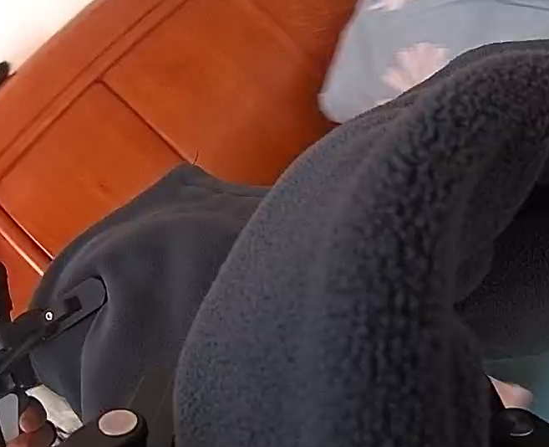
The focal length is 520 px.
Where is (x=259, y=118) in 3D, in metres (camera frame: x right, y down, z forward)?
(-0.026, -0.178, 0.861)

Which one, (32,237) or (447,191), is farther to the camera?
(32,237)

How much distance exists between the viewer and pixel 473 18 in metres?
0.688

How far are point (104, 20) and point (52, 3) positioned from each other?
0.529 feet

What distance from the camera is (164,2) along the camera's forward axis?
0.823 m

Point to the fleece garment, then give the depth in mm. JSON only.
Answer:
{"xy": [395, 288], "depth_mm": 69}

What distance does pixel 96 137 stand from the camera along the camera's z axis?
0.781m

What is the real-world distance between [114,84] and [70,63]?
87mm

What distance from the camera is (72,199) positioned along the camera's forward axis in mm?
767

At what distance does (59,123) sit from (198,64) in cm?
25.4

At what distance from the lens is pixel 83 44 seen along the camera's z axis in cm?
78.4

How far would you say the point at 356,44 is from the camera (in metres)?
0.794

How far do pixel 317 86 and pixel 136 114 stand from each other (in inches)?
12.76

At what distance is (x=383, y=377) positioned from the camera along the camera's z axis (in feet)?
0.212

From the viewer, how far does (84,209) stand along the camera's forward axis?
77.1 centimetres

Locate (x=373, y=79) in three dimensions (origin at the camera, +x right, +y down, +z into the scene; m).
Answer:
(0.150, -0.221, 0.754)

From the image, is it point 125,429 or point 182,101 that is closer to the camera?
point 125,429
